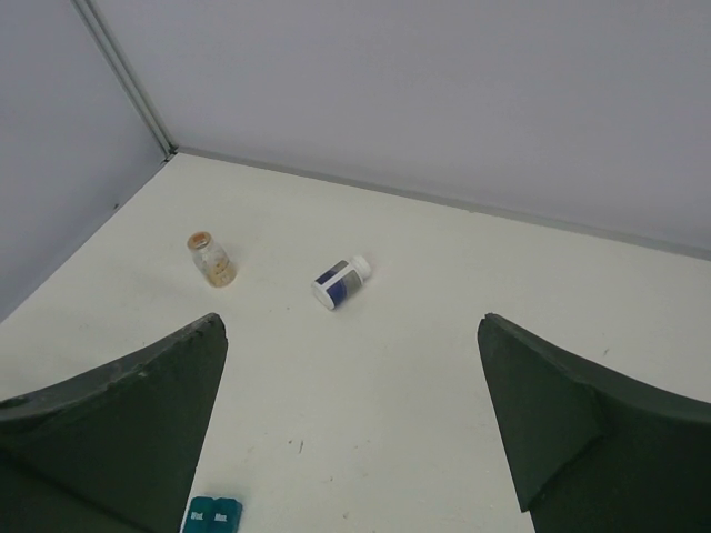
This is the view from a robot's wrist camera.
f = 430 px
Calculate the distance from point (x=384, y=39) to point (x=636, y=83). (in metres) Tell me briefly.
Taking depth into account, point (x=384, y=39) and point (x=636, y=83) are 0.332 m apart.
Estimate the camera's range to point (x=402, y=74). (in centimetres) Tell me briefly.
The distance between the lens and point (x=402, y=74) is 64.7 cm.
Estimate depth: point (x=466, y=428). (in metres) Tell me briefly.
Point (x=466, y=428) sits 0.532 m from the camera.
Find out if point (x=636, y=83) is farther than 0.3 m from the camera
Yes.
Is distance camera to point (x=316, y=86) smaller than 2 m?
Yes.
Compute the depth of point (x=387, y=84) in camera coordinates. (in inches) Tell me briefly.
In this image, the depth of point (x=387, y=84) is roughly 26.4 in.
